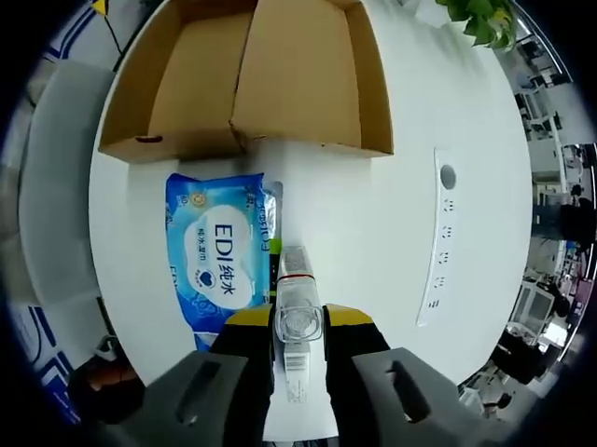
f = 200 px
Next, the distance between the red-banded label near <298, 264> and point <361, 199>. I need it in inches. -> Approximately 4.7 in
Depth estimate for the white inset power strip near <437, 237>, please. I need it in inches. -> Approximately 9.7 in
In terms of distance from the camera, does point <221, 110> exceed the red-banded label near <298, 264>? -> No
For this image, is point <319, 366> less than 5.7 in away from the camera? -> No
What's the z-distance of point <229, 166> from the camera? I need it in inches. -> Approximately 8.3 in
